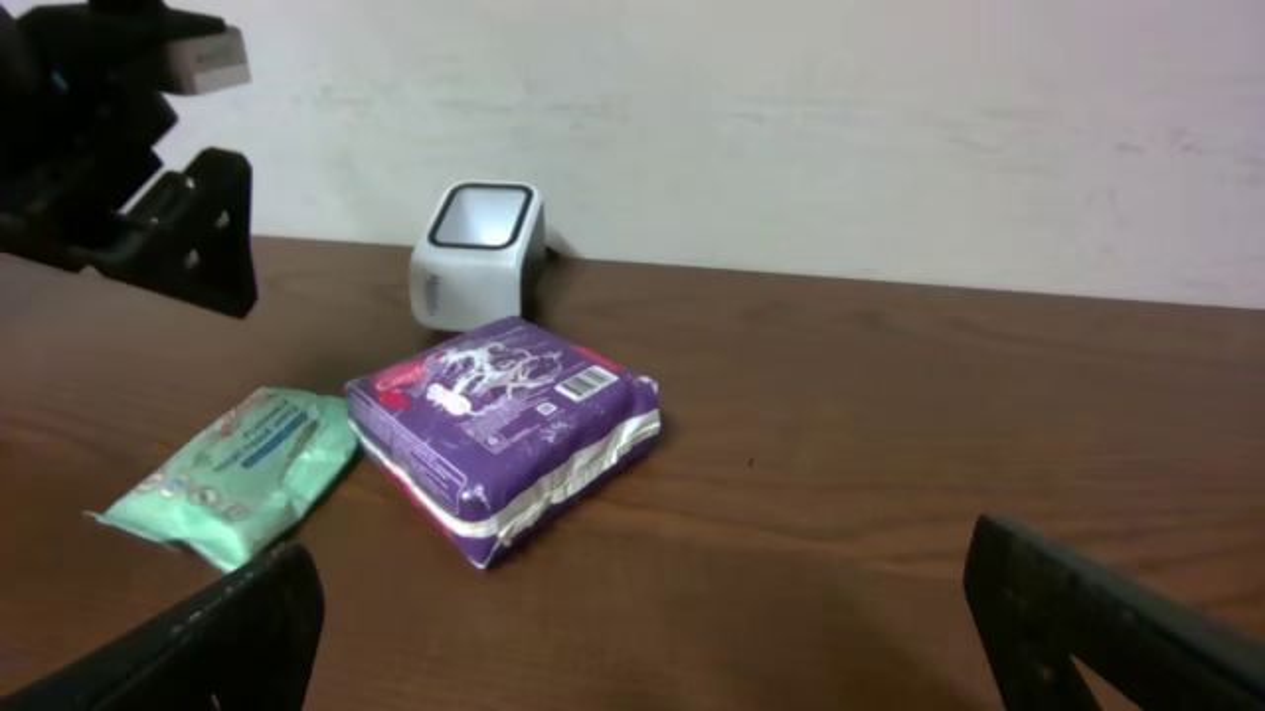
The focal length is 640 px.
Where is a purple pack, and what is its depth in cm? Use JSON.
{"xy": [506, 417], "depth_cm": 30.9}
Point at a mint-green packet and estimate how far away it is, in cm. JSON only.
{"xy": [244, 480], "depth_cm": 31.3}
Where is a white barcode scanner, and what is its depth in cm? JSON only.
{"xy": [477, 263], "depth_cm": 46.7}
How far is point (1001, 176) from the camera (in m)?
0.522
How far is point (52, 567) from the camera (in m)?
0.302
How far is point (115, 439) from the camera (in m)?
0.384
